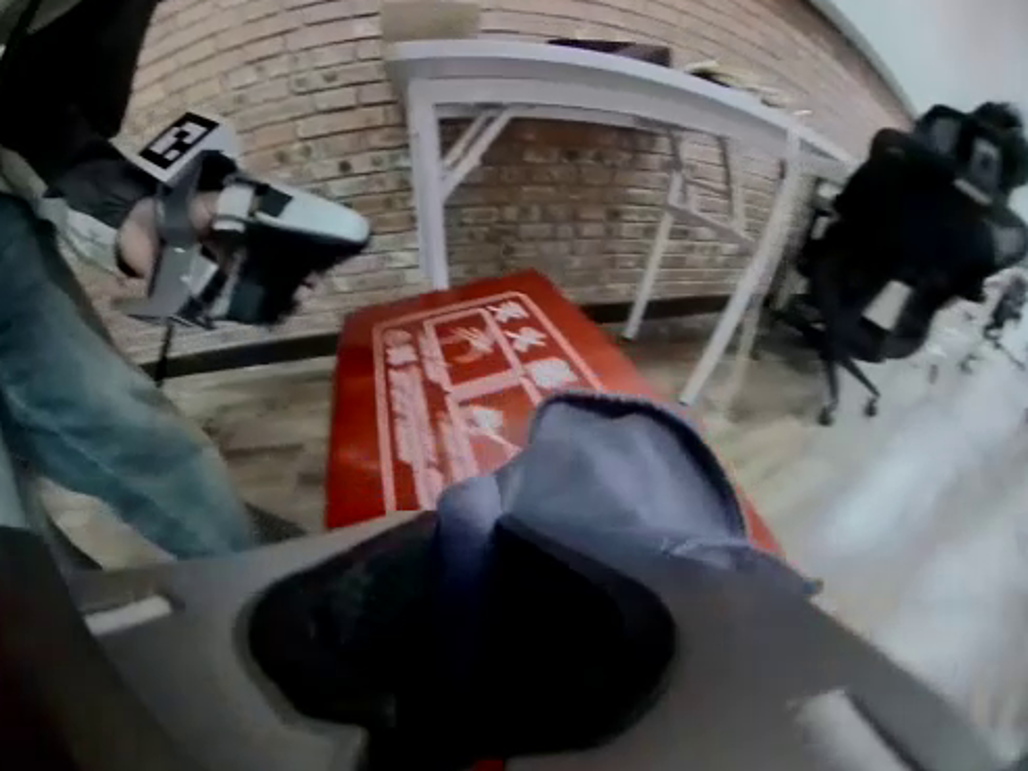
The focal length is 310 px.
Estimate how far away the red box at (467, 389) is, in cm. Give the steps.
Real size ~ 18.8 cm
Endpoints: (330, 424), (620, 351)
Size in pixels = sqrt((620 - 330)**2 + (424 - 351)**2) = 299 px
Depth = focal length * real size / size in pixels = 310 * 18.8 / 299 = 19.5 cm
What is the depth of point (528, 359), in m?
0.200
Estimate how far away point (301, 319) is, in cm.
100.6
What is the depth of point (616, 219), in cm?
95.9
